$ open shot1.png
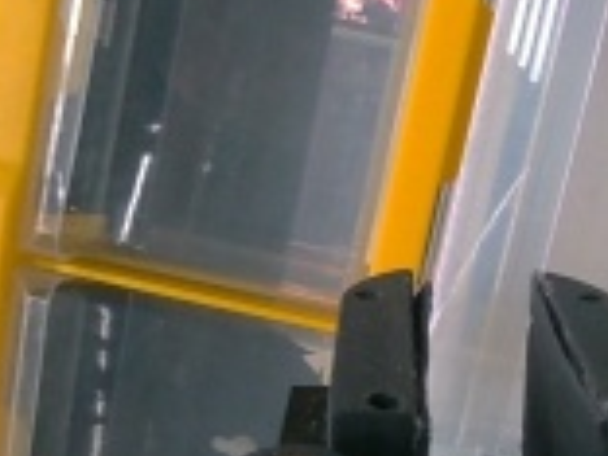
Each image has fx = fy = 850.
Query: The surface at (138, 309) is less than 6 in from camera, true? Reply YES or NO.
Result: NO
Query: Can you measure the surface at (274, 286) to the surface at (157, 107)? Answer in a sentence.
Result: A string stretched from the surface at (274, 286) to the surface at (157, 107) would measure 2.1 in.
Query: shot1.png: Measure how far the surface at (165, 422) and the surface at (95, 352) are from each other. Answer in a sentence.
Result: The direct distance between the surface at (165, 422) and the surface at (95, 352) works out to 1.0 in.
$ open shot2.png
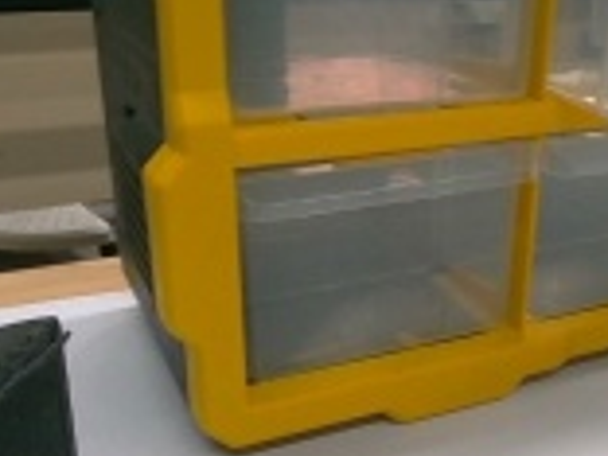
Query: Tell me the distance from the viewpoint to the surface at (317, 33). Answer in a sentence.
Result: The surface at (317, 33) has a depth from the camera of 10.7 in.
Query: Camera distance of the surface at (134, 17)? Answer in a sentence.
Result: The scene depth at the surface at (134, 17) is 11.3 in.
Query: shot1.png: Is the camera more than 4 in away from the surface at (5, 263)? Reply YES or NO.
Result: YES
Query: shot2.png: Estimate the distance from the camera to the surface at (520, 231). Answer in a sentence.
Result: Measured from the camera, the surface at (520, 231) is 12.8 in away.
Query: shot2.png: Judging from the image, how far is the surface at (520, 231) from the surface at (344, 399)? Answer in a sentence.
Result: The actual distance between the surface at (520, 231) and the surface at (344, 399) is close to 3.7 in.
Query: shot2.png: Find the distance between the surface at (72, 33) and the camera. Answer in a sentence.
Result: In camera coordinates, the surface at (72, 33) has a depth of 54.6 in.
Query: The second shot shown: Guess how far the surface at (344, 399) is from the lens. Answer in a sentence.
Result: The picture puts the surface at (344, 399) at a depth of 12.1 in.
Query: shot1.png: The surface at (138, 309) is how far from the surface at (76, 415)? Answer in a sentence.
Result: The distance from the surface at (76, 415) to the surface at (138, 309) is 1.2 in.
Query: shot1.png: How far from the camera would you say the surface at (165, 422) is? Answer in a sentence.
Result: Measured from the camera, the surface at (165, 422) is 8.6 in away.
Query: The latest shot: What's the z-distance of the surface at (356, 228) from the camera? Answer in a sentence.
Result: The distance between the camera and the surface at (356, 228) comes out to 11.8 in.
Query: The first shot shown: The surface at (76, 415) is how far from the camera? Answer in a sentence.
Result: The z-distance from the camera to the surface at (76, 415) is 8.5 in.
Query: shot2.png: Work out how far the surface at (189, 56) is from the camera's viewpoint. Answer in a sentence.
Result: As far as I can tell, the surface at (189, 56) is 9.9 in from the camera.
